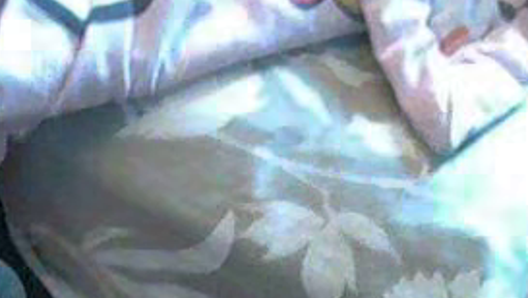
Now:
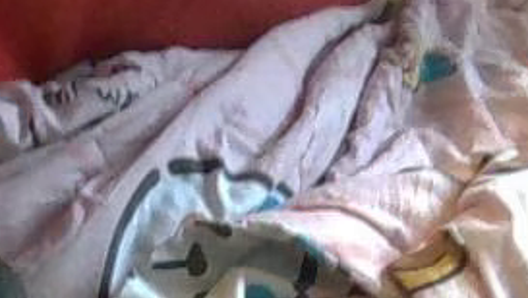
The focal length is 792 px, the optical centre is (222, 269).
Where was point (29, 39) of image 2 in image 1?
out of view
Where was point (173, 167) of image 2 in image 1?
out of view
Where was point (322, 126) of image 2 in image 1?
out of view
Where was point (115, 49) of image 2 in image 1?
out of view
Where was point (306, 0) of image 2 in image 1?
out of view
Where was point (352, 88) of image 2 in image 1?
out of view
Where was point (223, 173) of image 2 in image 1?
out of view
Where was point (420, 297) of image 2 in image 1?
out of view
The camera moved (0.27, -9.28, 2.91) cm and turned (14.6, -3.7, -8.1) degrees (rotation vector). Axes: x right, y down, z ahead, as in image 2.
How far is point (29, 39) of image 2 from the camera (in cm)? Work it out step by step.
In image 1: out of view, so can't triangulate
Estimated depth ~ 47.0 cm
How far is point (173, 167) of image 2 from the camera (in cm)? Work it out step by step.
In image 1: out of view, so can't triangulate
Estimated depth ~ 48.5 cm
